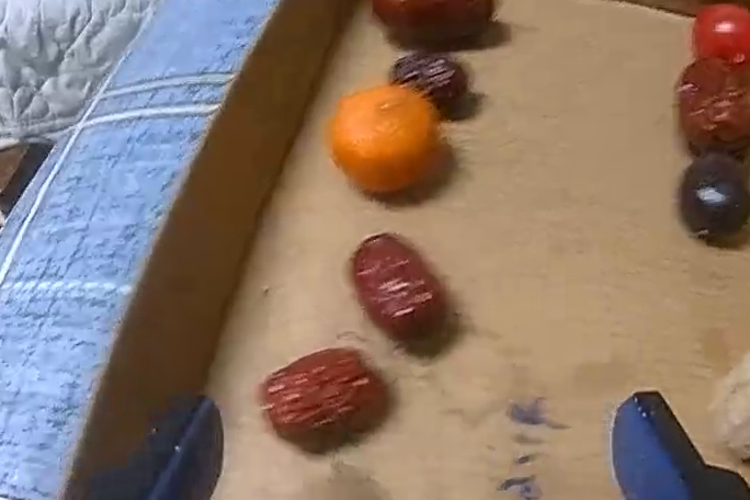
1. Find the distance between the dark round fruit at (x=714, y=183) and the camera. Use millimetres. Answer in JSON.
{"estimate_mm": 185}
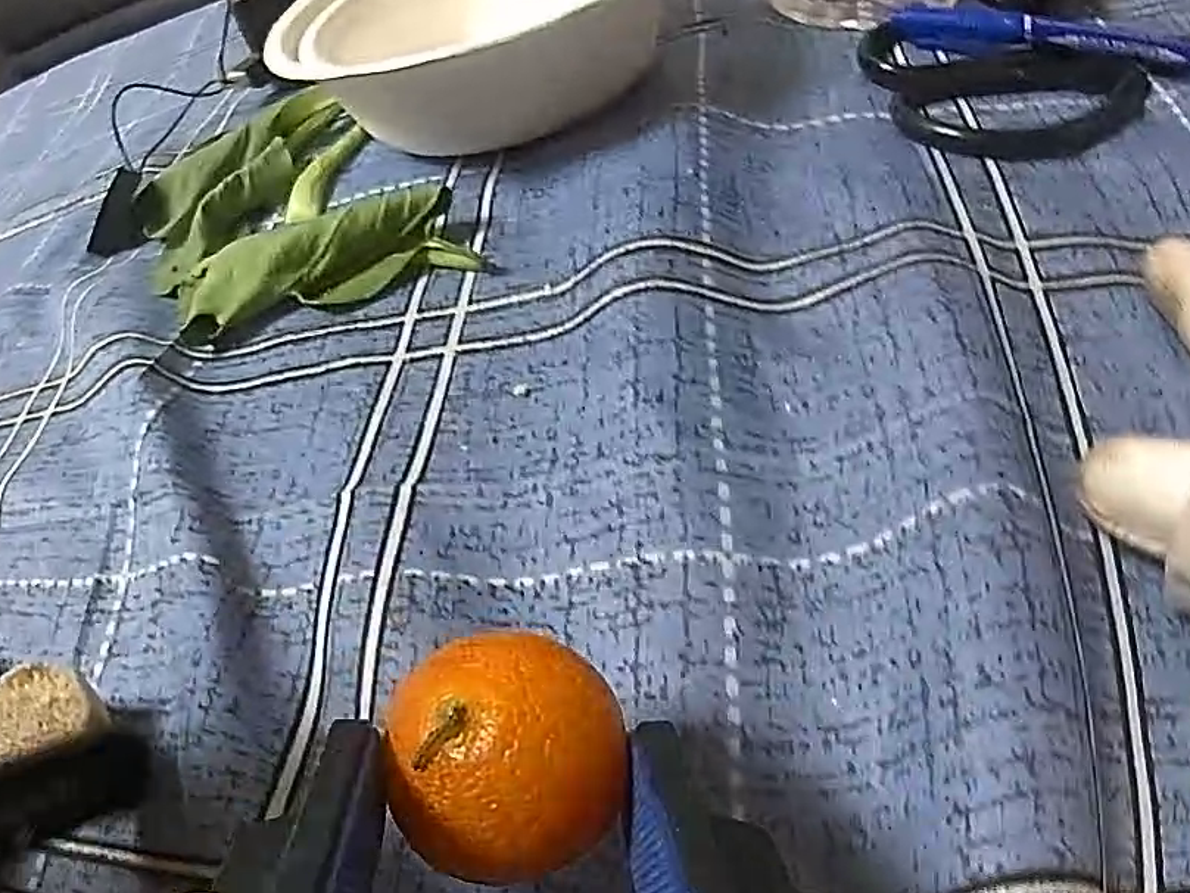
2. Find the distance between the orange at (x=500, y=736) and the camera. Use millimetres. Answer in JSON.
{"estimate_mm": 109}
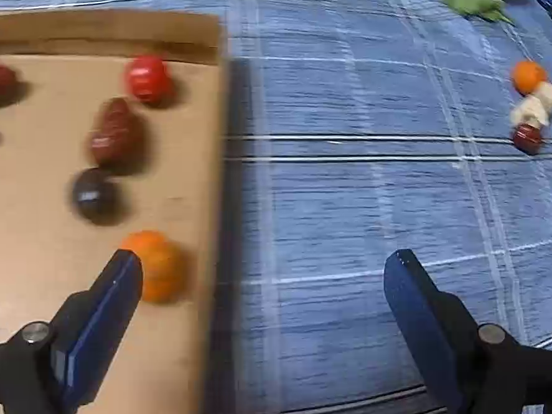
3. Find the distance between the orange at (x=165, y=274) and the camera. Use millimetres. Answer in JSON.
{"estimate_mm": 151}
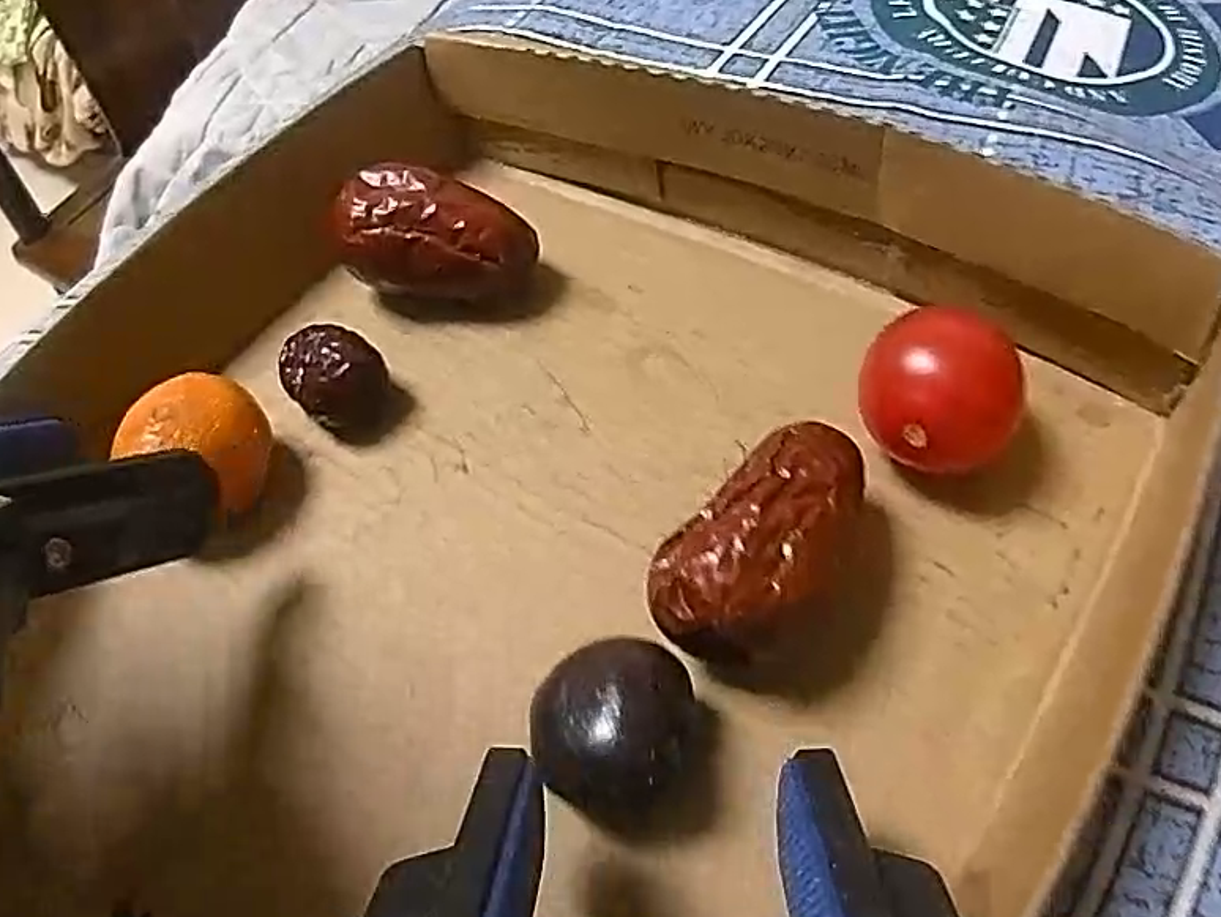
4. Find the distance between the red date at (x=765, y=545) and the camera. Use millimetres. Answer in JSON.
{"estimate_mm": 137}
